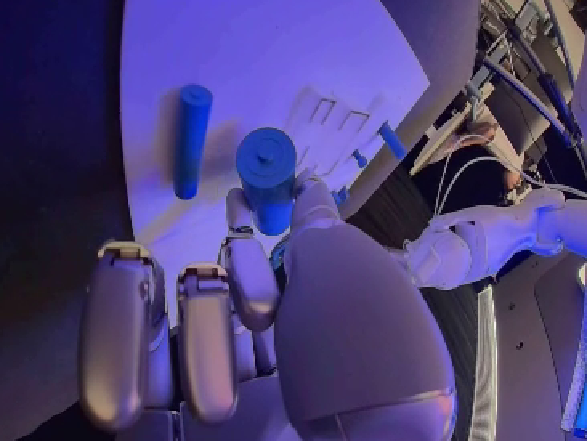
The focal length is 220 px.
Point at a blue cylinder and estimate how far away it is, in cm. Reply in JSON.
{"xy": [194, 100], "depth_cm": 7.5}
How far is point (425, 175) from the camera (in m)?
2.189
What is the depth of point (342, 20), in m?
0.098
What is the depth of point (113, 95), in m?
0.060
